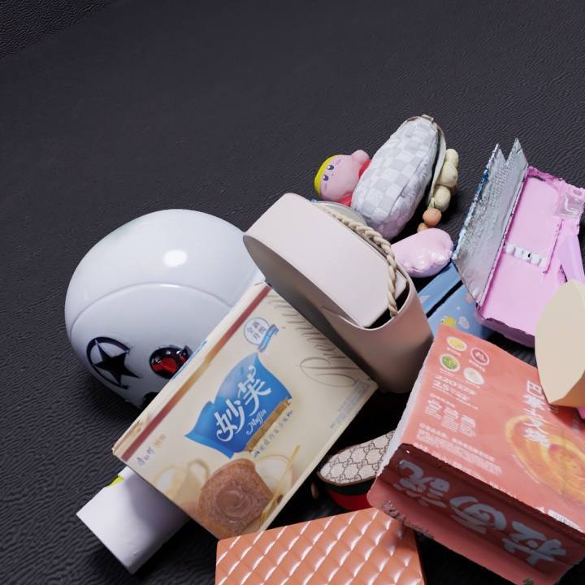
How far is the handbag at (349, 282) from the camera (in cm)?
74.9
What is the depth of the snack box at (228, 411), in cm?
70.3
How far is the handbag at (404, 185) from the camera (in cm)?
100.0
